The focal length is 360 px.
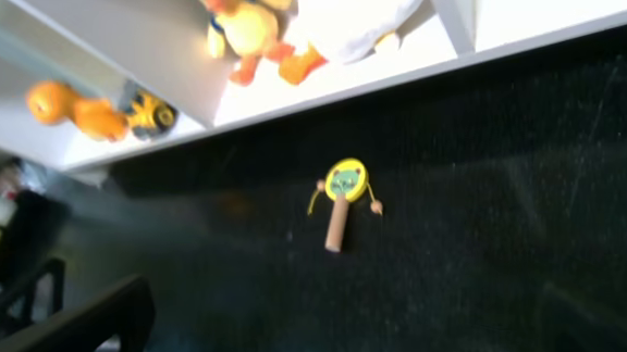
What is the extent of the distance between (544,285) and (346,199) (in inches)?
7.41

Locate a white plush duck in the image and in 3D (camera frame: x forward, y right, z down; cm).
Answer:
(353, 14), at (28.4, 3.2, -13.0)

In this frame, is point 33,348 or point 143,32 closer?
point 33,348

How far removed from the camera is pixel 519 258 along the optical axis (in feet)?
0.86

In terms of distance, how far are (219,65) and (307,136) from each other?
5.67 inches

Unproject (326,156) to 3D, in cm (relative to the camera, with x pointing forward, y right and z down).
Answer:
(43.9, 1.6, -2.3)

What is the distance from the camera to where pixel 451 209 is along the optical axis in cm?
31.3

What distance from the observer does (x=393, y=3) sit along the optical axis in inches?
10.67

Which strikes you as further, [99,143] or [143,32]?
[99,143]

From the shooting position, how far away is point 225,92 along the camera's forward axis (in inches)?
18.16

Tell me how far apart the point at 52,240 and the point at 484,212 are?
1.03 m

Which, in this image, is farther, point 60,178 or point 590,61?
point 60,178

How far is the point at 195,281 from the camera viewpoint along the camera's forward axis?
0.49 m

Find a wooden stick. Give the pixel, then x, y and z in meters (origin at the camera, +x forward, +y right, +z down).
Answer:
(342, 203), at (0.370, 0.030, 0.029)

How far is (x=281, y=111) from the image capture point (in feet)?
1.26

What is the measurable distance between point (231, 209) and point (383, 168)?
24.0cm

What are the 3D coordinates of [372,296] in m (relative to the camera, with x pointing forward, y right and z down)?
(0.321, 0.054, 0.109)

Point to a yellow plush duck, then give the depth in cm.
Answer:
(244,25), 41.3 cm

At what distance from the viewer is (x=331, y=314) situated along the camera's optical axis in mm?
338

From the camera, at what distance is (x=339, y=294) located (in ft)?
1.12
